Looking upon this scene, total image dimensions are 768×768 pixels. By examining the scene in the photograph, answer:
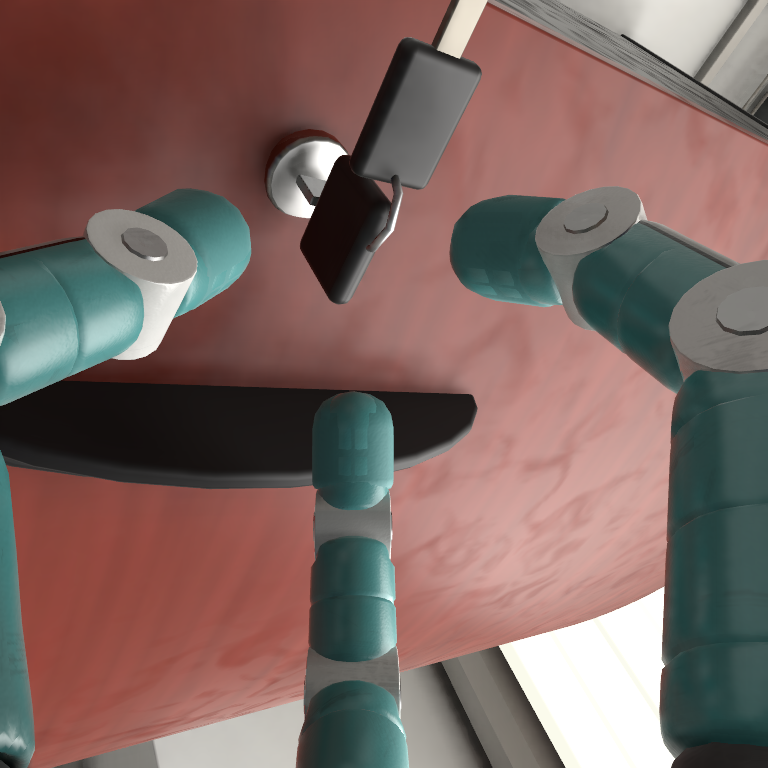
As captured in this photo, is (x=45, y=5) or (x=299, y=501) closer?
(x=45, y=5)

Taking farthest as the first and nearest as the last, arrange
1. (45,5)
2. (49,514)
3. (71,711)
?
(71,711) > (49,514) > (45,5)

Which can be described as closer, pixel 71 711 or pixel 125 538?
pixel 125 538

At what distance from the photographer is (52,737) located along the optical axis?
27.9 centimetres

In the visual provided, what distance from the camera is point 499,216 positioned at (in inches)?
4.47

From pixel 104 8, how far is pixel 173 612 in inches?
7.29

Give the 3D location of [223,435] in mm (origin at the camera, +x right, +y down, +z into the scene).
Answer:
(-40, 13, 168)

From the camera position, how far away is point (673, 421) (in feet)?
0.250

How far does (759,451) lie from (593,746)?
907 mm

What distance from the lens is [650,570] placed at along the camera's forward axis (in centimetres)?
47.1

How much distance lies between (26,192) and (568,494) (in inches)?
10.03

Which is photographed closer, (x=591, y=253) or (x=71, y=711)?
(x=591, y=253)

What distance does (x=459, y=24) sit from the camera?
118mm

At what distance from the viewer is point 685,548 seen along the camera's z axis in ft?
0.207

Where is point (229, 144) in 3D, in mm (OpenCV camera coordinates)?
(-34, -53, 150)

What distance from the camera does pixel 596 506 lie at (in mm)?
339

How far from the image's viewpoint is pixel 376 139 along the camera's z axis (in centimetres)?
12.6

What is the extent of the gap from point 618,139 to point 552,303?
125 millimetres

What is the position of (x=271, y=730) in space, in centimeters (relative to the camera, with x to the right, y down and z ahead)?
(-13.4, 41.1, 80.9)

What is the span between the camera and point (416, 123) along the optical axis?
0.127 meters

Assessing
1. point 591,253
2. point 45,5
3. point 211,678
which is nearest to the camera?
point 591,253

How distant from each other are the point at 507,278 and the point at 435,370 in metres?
0.107

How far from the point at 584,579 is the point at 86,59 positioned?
15.17 inches
